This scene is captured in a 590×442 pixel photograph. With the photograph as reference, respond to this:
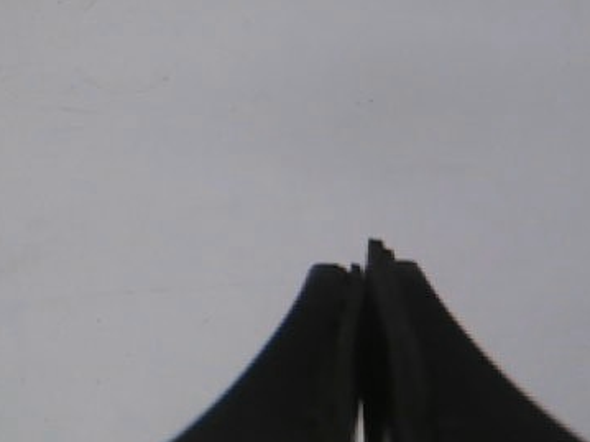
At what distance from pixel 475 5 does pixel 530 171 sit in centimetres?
9.8

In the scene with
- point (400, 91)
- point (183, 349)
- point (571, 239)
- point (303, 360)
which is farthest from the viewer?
point (400, 91)

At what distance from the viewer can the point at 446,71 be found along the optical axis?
378mm

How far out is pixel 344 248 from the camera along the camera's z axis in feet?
1.10

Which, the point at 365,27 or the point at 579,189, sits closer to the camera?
the point at 579,189

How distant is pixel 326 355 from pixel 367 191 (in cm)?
25.6

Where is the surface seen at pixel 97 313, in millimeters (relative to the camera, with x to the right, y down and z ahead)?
(-75, 34, 322)

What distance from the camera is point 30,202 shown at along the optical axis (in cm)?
34.2

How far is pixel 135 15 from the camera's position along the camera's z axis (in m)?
0.39

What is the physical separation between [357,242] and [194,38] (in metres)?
0.13

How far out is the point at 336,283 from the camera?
11.8 centimetres

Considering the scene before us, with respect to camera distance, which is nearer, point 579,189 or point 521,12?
point 579,189

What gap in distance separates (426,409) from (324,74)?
1.009 feet

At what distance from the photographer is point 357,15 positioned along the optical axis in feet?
1.29

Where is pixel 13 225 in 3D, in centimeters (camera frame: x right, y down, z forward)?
(-11.2, 0.1, 33.7)

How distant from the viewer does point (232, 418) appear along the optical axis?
0.08 m

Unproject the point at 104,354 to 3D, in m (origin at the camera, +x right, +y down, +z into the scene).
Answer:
(-0.070, 0.049, 0.316)

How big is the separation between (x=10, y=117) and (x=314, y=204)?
13.8 cm

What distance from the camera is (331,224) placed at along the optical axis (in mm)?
341

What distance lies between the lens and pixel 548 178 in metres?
0.35

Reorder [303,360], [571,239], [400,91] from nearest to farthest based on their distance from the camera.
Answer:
[303,360] → [571,239] → [400,91]

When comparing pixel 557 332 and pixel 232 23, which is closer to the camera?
pixel 557 332

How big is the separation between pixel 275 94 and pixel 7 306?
0.14 metres
